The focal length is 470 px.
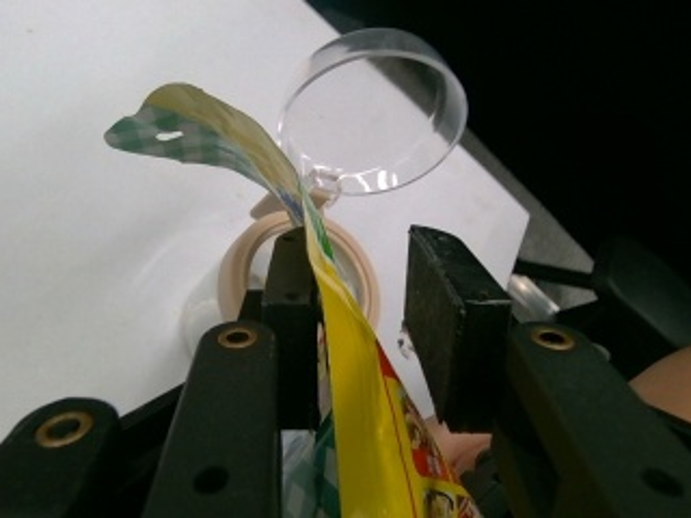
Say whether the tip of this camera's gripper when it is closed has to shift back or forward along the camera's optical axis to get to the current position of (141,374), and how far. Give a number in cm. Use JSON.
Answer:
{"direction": "forward", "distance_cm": 13.9}

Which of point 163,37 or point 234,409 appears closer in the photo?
point 234,409

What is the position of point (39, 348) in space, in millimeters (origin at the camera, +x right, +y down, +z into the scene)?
(-157, 46, 230)

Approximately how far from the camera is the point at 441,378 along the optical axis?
0.09 meters

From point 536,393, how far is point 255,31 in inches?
15.50

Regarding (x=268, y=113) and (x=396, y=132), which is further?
(x=268, y=113)

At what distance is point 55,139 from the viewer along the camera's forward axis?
0.882 feet

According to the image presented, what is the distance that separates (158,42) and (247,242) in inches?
8.36

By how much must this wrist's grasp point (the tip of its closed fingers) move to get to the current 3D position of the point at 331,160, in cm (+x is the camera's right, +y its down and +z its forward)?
(-1.0, -4.9, 11.2)

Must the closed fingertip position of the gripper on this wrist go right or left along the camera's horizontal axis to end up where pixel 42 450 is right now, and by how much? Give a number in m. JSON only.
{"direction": "left", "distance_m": 0.039}

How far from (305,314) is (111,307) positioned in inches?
8.48

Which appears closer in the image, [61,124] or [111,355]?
[111,355]

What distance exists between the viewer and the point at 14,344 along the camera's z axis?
22.4 centimetres

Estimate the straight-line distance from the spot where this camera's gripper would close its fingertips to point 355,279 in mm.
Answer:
131

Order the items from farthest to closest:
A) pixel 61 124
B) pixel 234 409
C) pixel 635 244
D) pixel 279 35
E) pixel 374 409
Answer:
pixel 635 244
pixel 279 35
pixel 61 124
pixel 374 409
pixel 234 409

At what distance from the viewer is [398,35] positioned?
6.96 inches

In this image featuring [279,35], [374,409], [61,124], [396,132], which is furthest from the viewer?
[279,35]

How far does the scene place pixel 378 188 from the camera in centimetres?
22.9

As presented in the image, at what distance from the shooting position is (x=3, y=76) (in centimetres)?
26.5

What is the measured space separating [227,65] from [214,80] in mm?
21

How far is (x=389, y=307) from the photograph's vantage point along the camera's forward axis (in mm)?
359

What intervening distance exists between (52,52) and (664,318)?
518 millimetres

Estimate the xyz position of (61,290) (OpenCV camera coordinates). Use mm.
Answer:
(-154, 17, 244)

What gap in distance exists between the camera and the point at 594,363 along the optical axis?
0.07 meters

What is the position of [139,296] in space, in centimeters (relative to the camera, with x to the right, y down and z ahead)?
(-12.0, 2.2, 26.5)

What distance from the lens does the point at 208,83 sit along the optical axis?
0.34 m

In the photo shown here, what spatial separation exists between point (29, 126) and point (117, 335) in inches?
5.33
